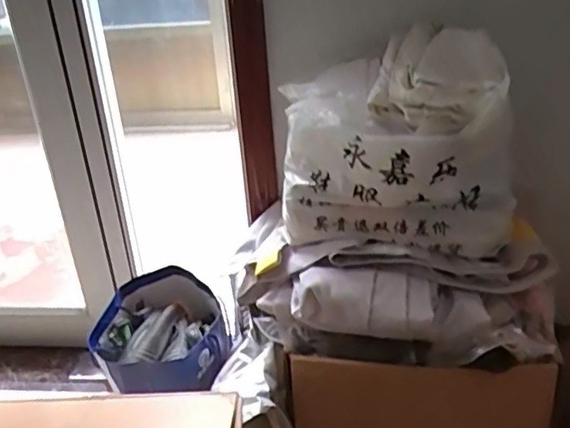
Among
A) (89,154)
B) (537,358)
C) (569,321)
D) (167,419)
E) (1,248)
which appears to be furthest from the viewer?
(1,248)

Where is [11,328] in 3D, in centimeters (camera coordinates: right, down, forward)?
(-76.1, 31.9, 159.9)

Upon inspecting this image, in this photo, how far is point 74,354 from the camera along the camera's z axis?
1.565 metres

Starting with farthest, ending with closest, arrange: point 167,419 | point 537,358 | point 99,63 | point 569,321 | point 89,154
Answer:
point 569,321 → point 89,154 → point 99,63 → point 537,358 → point 167,419

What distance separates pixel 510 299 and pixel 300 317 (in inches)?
13.07

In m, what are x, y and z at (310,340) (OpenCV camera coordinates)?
(0.040, 0.202, 0.920)

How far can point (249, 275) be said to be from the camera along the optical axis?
3.360 feet

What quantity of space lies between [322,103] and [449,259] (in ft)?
1.061

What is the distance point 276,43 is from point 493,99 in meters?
0.428

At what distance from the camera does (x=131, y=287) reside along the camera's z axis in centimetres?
119.7

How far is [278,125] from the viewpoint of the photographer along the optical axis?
108.8cm

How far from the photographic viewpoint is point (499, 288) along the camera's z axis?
2.896 ft

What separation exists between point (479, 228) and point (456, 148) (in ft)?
0.637

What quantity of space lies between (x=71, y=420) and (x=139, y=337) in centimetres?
37.1

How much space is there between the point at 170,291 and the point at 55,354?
58.5 centimetres

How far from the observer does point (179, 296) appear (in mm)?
1209

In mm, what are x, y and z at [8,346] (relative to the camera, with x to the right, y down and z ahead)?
(-782, 374, 1624)

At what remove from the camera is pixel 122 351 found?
111.3 cm

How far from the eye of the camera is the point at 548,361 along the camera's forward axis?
0.846 metres

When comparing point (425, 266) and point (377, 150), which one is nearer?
point (377, 150)

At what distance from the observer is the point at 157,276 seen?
1.213 metres

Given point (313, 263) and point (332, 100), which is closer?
point (332, 100)

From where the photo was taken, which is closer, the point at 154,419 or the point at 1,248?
the point at 154,419
